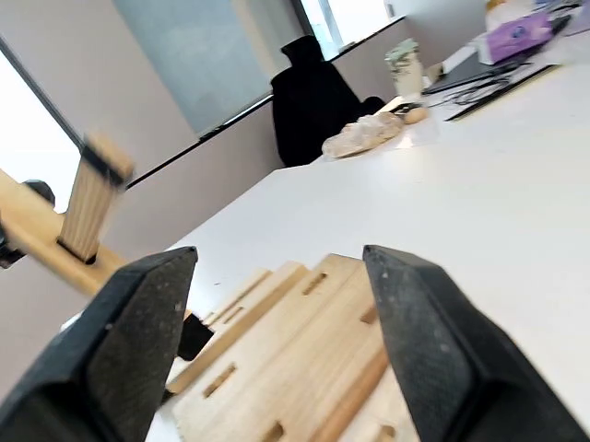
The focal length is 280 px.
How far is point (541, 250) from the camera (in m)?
0.239
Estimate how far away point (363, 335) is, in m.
0.227
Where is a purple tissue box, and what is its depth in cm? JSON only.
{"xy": [529, 31], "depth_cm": 60.6}
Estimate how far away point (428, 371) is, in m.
0.064
